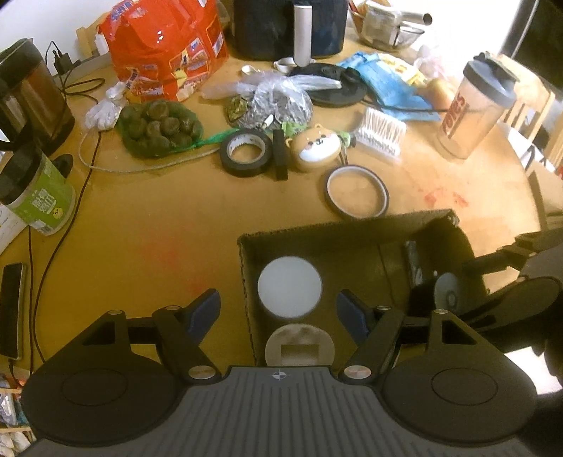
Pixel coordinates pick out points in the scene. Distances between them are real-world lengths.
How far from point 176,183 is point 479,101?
422 mm

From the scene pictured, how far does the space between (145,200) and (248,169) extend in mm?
141

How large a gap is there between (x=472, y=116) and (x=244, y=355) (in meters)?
0.415

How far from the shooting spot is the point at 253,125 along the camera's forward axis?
0.353 m

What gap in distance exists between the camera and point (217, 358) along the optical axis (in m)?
0.230

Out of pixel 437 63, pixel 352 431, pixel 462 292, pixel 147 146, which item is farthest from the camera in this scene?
pixel 437 63

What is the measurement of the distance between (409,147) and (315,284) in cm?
29.1

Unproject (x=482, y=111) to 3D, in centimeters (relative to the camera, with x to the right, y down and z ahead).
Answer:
(27.4, -16.2, 25.4)

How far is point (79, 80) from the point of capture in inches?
19.14

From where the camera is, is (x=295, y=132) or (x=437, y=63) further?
(x=437, y=63)

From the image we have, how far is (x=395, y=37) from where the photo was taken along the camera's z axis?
470 millimetres

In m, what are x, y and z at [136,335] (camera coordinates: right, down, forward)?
(-0.054, 0.040, 0.081)

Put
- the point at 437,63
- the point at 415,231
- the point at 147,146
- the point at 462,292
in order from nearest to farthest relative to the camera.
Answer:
the point at 462,292 → the point at 415,231 → the point at 147,146 → the point at 437,63

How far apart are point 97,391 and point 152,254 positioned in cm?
25.6

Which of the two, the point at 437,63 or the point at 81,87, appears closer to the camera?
the point at 437,63

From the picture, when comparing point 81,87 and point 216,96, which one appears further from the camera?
point 81,87

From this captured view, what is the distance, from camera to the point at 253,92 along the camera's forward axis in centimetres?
34.5

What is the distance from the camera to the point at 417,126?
15.30 inches

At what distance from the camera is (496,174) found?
35.6 cm

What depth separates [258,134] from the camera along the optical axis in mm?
330

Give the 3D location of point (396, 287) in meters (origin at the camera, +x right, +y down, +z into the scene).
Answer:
(0.125, 0.063, 0.263)

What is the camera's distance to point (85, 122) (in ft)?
1.083

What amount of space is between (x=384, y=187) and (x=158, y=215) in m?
0.284
